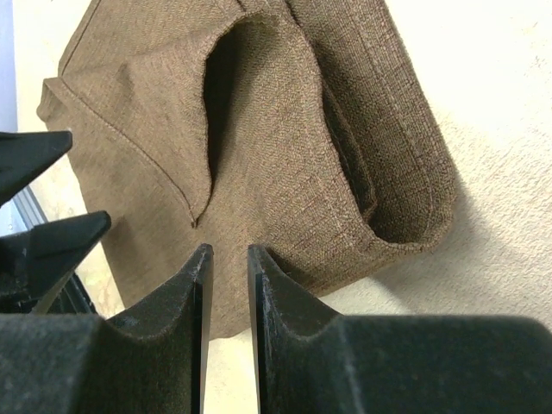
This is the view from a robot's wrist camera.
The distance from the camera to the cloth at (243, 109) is 16 cm.
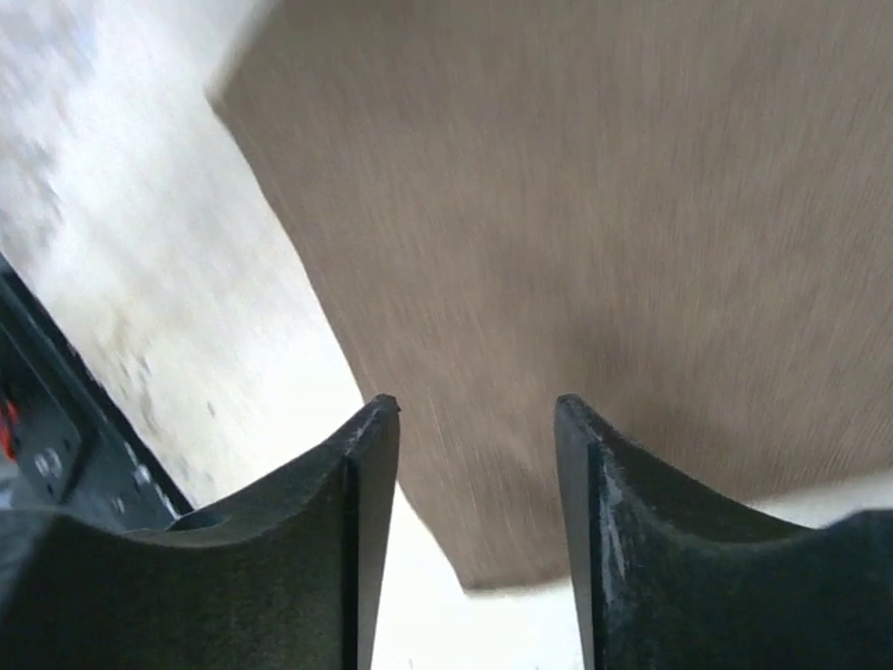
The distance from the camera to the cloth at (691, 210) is 16 cm.
